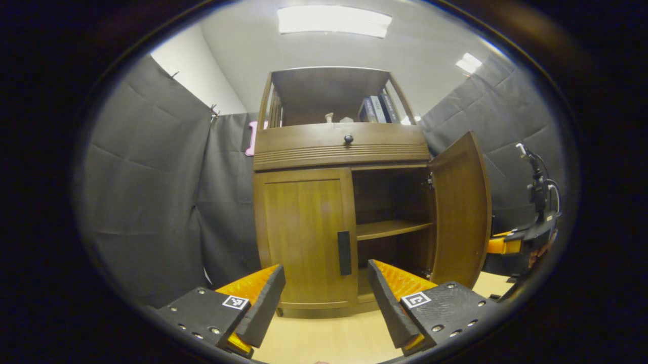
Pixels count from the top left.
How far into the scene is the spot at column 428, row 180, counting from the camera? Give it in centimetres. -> 46.5 centimetres
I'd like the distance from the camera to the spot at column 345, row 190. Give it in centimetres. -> 44.5 centimetres
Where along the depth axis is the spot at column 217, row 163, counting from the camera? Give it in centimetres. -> 102.2 centimetres
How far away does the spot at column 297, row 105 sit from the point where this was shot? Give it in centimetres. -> 90.8 centimetres
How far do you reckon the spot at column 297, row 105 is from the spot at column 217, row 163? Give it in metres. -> 0.743 metres
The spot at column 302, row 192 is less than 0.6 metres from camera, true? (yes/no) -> yes
